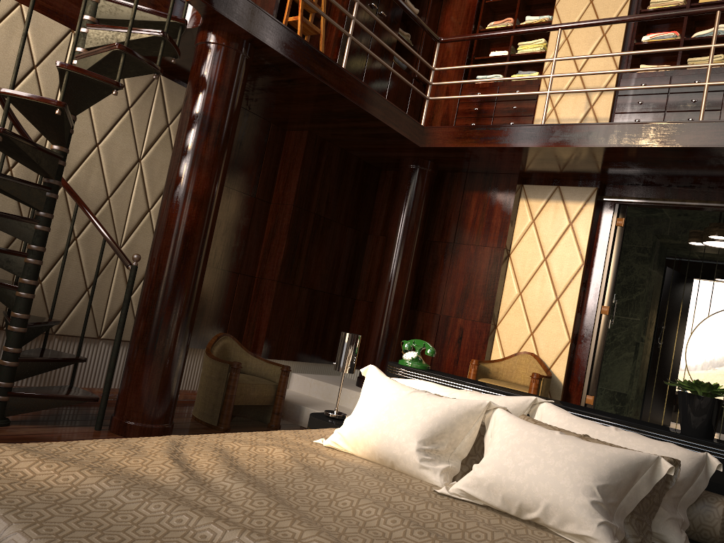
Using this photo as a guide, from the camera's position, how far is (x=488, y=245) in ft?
16.6

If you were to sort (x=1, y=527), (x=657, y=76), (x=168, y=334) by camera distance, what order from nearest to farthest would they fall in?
1. (x=1, y=527)
2. (x=168, y=334)
3. (x=657, y=76)

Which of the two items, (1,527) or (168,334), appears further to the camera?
(168,334)

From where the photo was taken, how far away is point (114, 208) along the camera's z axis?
13.0 feet

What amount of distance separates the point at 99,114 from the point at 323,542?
3.35 metres

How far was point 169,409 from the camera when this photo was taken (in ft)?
10.9

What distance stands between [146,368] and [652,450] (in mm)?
2407

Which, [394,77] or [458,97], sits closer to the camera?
[458,97]

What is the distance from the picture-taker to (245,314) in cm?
498

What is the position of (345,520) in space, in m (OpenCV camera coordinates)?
(-0.04, 0.58, 1.45)

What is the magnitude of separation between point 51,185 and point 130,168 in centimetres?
100

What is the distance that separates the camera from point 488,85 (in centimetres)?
550

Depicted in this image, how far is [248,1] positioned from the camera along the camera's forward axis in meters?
3.31

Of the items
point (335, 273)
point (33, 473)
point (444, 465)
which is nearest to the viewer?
point (33, 473)

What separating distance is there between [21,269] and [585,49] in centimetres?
430

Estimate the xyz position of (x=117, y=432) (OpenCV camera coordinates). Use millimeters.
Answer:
(-1263, 831, 3241)

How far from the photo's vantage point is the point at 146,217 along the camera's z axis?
4.16 metres

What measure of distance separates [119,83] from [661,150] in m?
3.12

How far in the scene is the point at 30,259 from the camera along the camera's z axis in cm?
303

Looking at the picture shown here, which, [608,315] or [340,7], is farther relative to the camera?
[608,315]

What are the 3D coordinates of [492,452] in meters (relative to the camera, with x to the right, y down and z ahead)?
(0.38, 0.52, 1.81)

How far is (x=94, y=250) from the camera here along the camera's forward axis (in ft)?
12.8

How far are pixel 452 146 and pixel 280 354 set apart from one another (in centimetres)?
210
